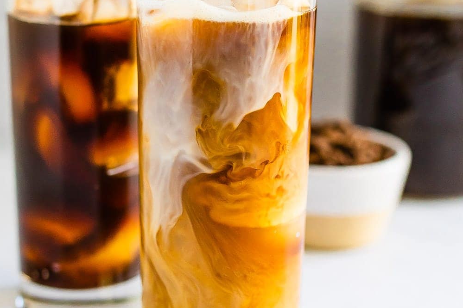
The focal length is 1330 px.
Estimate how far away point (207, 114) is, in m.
0.434
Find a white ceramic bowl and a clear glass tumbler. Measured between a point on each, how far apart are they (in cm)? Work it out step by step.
White ceramic bowl: at (355, 197), depth ≈ 58.8 cm
Clear glass tumbler: at (224, 165), depth ≈ 43.8 cm
Difference across the image ≈ 6.5 cm
Depth difference = 58.8 - 43.8 = 15.0 cm
Total distance = √(difference across the image² + depth difference²) = √(6.5² + 15.0²) = 16.3 cm
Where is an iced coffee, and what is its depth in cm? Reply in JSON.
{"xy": [74, 126], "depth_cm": 49.5}
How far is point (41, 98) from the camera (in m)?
0.497
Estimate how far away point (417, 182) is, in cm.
66.8
